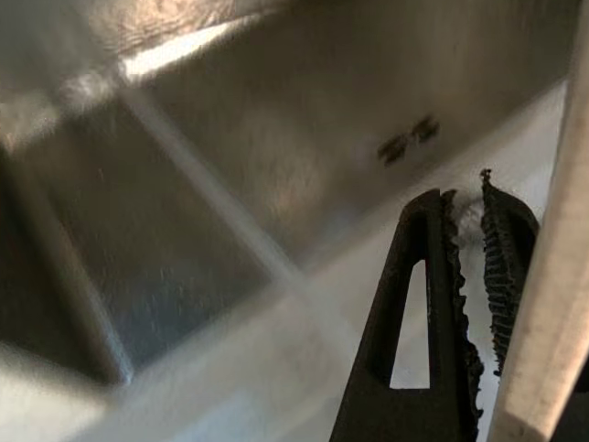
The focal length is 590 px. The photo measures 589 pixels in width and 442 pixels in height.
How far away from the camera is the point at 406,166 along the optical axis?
18.55 inches

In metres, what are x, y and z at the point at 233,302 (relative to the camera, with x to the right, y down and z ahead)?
(-0.040, 0.056, 0.418)

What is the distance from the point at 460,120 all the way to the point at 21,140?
333mm

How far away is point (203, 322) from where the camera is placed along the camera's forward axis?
16.03 inches

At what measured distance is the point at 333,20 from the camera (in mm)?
517

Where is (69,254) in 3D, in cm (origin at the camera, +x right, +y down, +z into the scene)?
(-14.7, 2.3, 43.0)

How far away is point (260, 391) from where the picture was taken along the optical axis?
448mm

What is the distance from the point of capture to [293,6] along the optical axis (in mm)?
522

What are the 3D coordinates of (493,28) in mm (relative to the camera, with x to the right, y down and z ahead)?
(176, -172, 506)

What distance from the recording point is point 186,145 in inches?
18.90

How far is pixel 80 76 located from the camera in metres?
0.465

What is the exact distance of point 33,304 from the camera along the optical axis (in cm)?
35.4

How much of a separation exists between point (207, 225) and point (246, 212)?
0.029 metres

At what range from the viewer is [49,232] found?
1.426ft

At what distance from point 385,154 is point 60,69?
0.240 m

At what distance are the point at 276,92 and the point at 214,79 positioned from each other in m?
0.052

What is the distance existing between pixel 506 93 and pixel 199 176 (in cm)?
26.3
